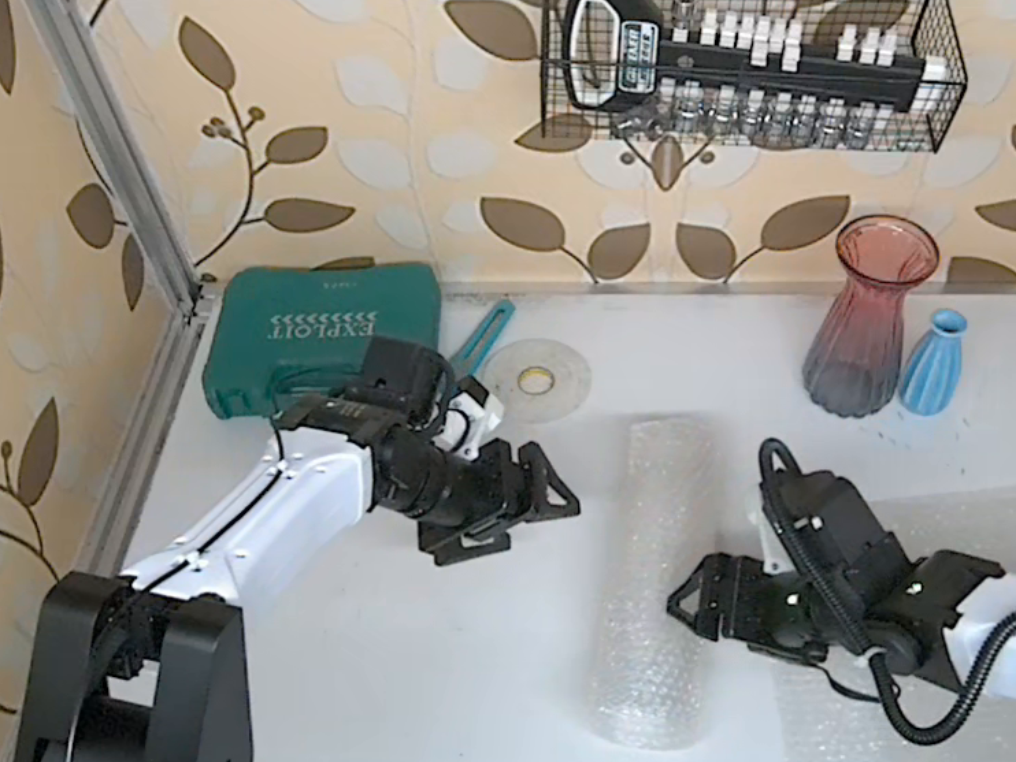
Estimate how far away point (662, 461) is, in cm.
96.9
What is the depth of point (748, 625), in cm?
76.8
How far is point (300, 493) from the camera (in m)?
0.584
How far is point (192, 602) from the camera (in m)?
0.485
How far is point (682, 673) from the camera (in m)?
0.847
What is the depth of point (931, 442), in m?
1.093
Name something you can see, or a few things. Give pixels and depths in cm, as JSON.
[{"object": "black socket bit holder", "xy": [720, 71], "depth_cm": 85.2}]
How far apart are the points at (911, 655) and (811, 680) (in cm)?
30.2
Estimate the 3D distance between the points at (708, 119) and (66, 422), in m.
0.702
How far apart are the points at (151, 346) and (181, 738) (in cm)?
88.1
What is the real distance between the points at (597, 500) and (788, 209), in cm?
41.6
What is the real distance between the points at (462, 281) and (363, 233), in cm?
13.7
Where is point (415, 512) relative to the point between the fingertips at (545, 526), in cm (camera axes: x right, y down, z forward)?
-9.3, -2.5, -11.0
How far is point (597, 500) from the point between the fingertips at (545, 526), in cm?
15.9
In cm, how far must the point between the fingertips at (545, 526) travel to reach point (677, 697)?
18.1
